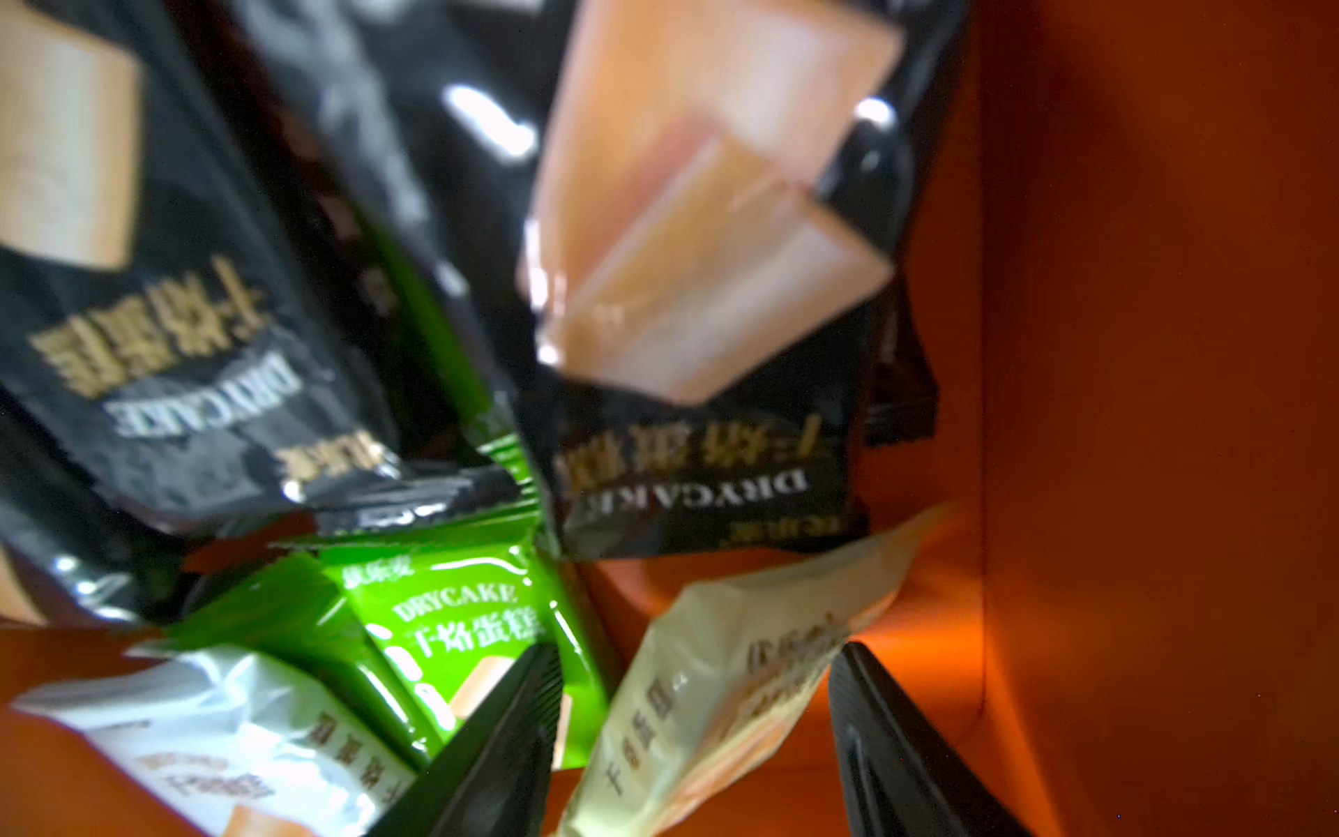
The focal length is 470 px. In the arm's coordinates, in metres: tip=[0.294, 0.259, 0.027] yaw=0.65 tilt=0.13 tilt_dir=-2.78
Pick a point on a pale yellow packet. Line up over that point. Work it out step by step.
Pale yellow packet: pixel (730, 674)
Spot straight below the gripper: (699, 683)
Gap right in the image ≈ 0.005 m
Gap up in the image ≈ 0.026 m
Image right, in the arm's axes = (cos(yaw), sin(yaw)) = (cos(0.65), sin(0.65)) = (0.796, 0.605)
Image up, in the arm's axes = (-sin(yaw), cos(yaw)) = (-0.605, 0.796)
Move = gap right * image right + gap up * image up = 0.005 * (0.796, 0.605) + 0.026 * (-0.605, 0.796) = (-0.012, 0.024) m
New position = tip + move = (0.294, 0.259) + (-0.012, 0.024) = (0.282, 0.283) m
Length of the move = sqrt((-0.012)^2 + 0.024^2) = 0.027 m
Already lined up (within 0.02 m)? 0.027 >= 0.02, so no
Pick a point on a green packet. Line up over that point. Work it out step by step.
Green packet: pixel (465, 608)
Spot straight below the gripper: (699, 683)
Gap right in the image ≈ -0.044 m
Gap up in the image ≈ 0.017 m
Image right, in the arm's axes = (cos(yaw), sin(yaw)) = (cos(0.65), sin(0.65)) = (0.796, 0.605)
Image up, in the arm's axes = (-sin(yaw), cos(yaw)) = (-0.605, 0.796)
Move = gap right * image right + gap up * image up = -0.044 * (0.796, 0.605) + 0.017 * (-0.605, 0.796) = (-0.045, -0.013) m
New position = tip + move = (0.294, 0.259) + (-0.045, -0.013) = (0.249, 0.246) m
Length of the move = sqrt((-0.045)^2 + (-0.013)^2) = 0.047 m
Already lined up (within 0.02 m)? 0.047 >= 0.02, so no
